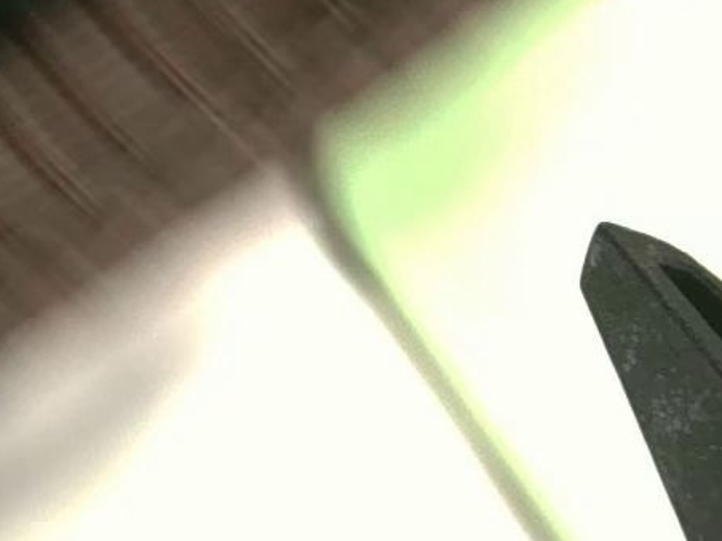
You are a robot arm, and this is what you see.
Prompt: Depth reading at the spot at pixel (464,540)? (in cm)
Response: 27.1 centimetres

Prompt: quick q: the spot at pixel (285,321) farther from cam than the spot at pixel (702,310)? Reply YES or NO.
Response: YES

Prompt: Depth comparison between the spot at pixel (679,359) and the spot at pixel (301,190): which is farther?
Response: The spot at pixel (301,190)

